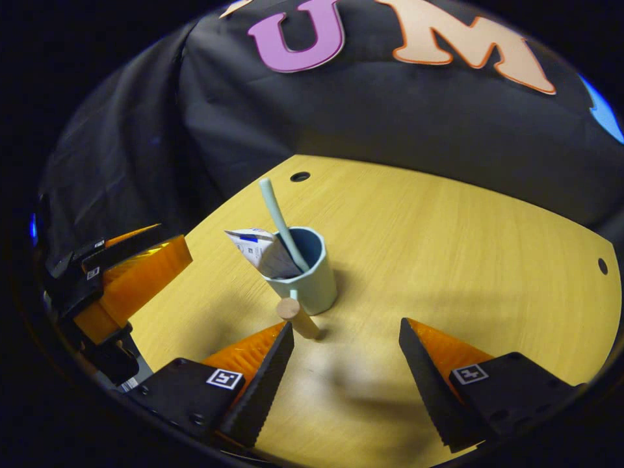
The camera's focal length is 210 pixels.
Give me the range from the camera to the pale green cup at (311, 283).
20.4 centimetres.

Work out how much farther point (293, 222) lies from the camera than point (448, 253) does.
13.5 centimetres.

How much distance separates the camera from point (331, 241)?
35.4 centimetres.

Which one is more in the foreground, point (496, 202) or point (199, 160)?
Point (496, 202).

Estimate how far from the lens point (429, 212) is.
35.2 centimetres.

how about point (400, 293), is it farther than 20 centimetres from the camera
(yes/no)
Yes.

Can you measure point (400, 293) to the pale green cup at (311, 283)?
13.6 centimetres.

